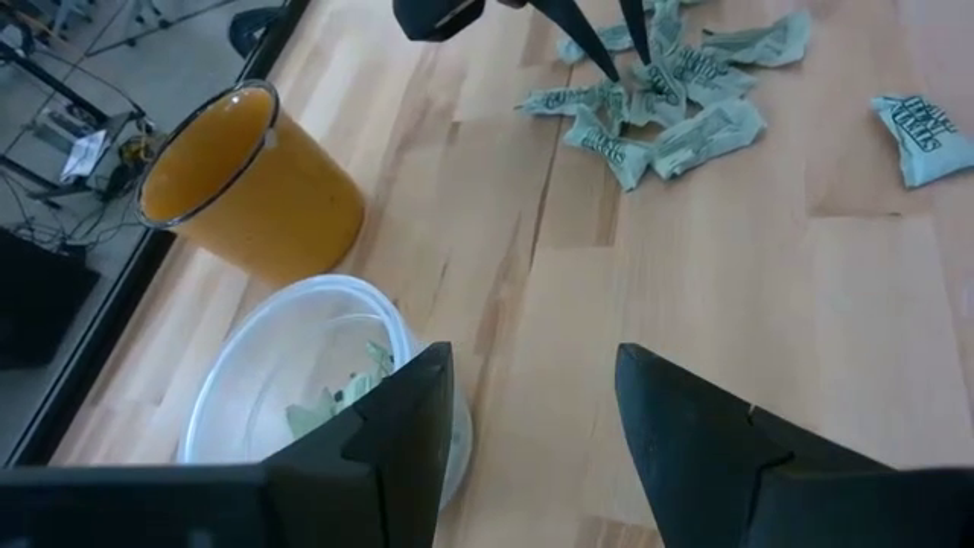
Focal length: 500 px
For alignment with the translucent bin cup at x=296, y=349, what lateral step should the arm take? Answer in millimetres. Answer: 100 mm to the left
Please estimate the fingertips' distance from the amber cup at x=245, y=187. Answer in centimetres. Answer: approximately 22.5 cm
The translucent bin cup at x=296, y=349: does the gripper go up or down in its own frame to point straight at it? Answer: down
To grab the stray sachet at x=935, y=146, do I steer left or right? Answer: right
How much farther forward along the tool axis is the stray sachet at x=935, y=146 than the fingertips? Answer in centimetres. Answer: approximately 11.5 cm
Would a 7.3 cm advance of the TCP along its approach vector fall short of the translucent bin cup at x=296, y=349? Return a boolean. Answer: true
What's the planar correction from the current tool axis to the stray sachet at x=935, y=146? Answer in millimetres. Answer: 175 mm to the right, 37 mm up
